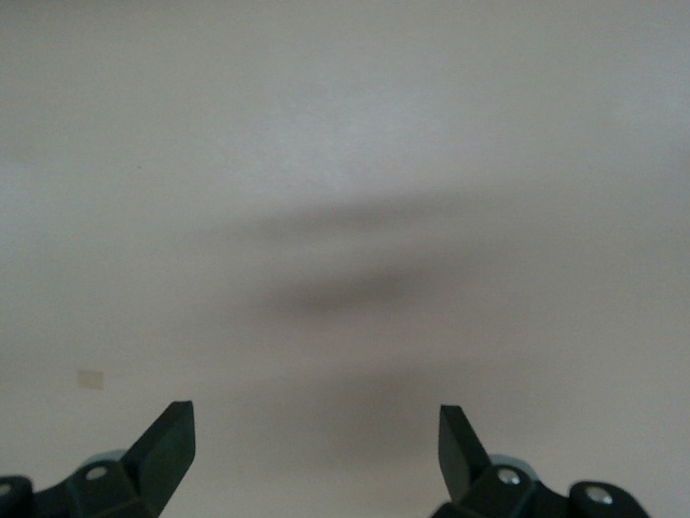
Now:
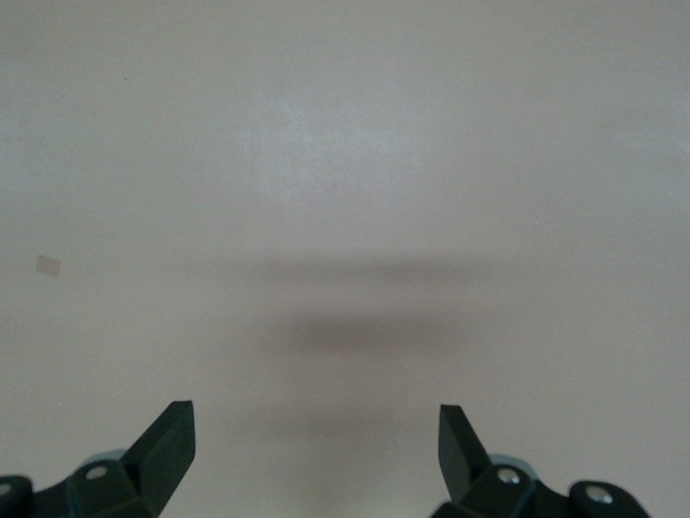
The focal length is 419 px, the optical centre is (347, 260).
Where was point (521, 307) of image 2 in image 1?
[612, 346]
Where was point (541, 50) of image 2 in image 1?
[611, 60]
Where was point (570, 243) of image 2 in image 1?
[662, 270]
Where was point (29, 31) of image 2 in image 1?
[28, 133]
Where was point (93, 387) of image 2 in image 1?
hidden
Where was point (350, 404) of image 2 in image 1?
[437, 473]
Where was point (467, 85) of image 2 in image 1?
[529, 114]
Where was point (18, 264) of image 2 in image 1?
[59, 383]
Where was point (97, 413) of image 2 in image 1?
out of view
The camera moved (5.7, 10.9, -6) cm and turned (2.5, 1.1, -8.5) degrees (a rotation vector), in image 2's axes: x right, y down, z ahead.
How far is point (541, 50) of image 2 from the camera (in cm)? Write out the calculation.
Match in image 1: (611, 60)
Lens distortion: small
Corrected for the turn = (611, 60) rotated by (-2.5, -1.1, 8.5) degrees = (620, 123)
Shift in x = 620 - 541 = 79 px
Pixels from centre = 620 - 347 = 273 px
Depth = (focal length · move right - pixels from centre · move ahead) / shift = (419 · 5.7 - 273 · (-6)) / 79 = (2388.3 - (-1638)) / 79 = 4026.3 / 79 = 51.0 cm
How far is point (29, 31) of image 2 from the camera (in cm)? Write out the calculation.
Match in image 1: (28, 133)
Lens distortion: small
Corrected for the turn = (28, 133) rotated by (-2.5, -1.1, 8.5) degrees = (41, 105)
Shift in y = 105 - 31 = 74 px
Pixels from centre = 105 - 260 = -155 px
Depth = (focal length · move down - pixels from centre · move ahead) / shift = (419 · 10.9 - (-155) · (-6)) / 74 = (4567.1 - 930) / 74 = 3637.1 / 74 = 49.1 cm
